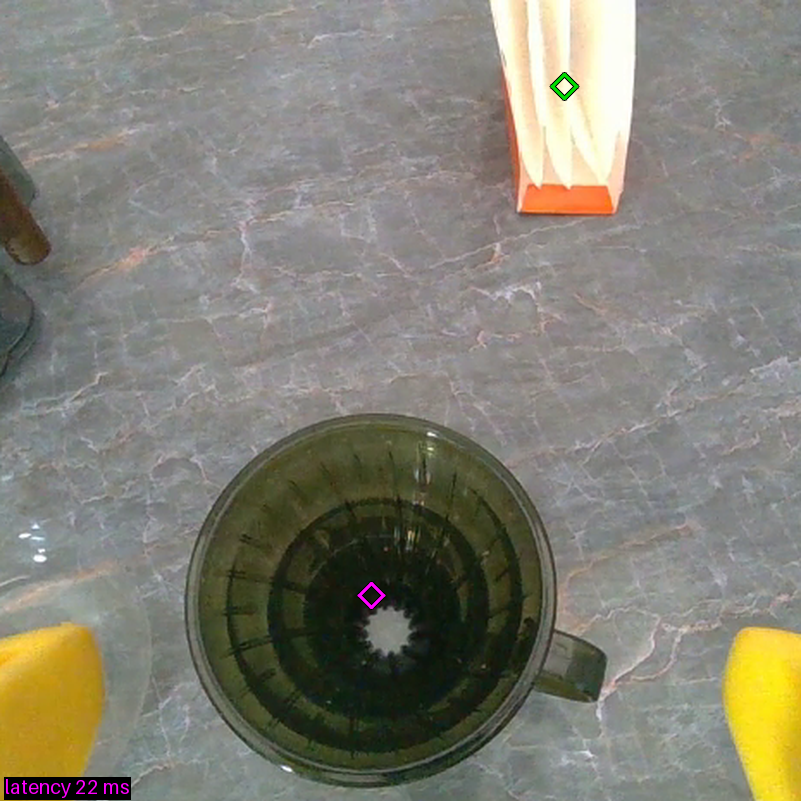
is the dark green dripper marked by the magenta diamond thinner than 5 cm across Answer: No
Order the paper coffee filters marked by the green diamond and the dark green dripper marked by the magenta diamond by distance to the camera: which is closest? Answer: Going with the dark green dripper.
